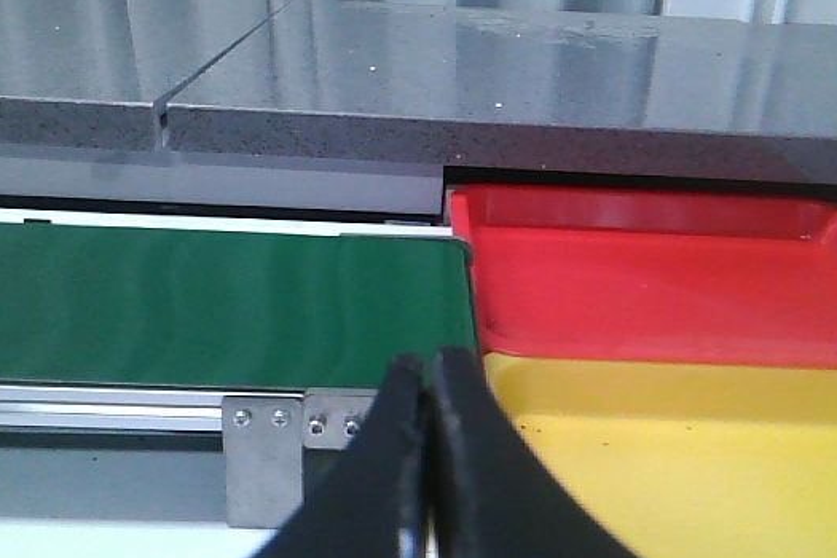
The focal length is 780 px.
Estimate how far the yellow tray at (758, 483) sits to the left or right of the gripper tips.
A) right 15.6 cm
B) left 15.6 cm
=> A) right 15.6 cm
How long is a straight line from the fingertips to the green conveyor belt?
A) 32.7 cm
B) 50.6 cm
=> A) 32.7 cm
If the hand keeps moving straight where it points, how far until the fingertips are level with the yellow tray?
A) 10.2 cm
B) 44.6 cm
C) 21.3 cm
=> C) 21.3 cm
